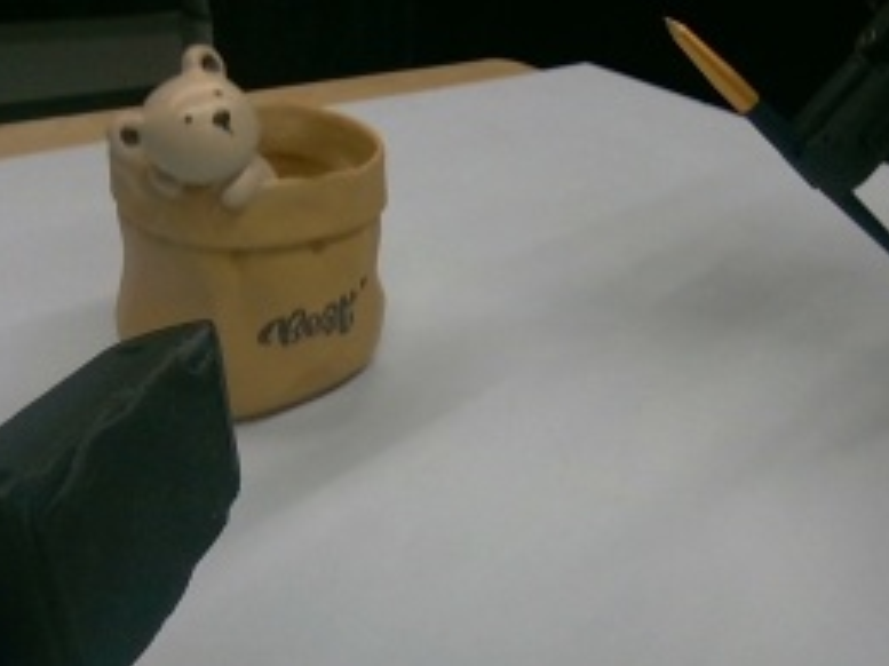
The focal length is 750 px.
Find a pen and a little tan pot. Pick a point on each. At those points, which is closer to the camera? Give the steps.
Pen: pixel (787, 149), depth ≈ 25.8 cm
Little tan pot: pixel (262, 269), depth ≈ 20.9 cm
Comparison: 20.9 < 25.8
Closer: little tan pot
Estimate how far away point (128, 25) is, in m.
1.575
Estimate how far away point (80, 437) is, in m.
0.067
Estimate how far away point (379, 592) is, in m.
0.192
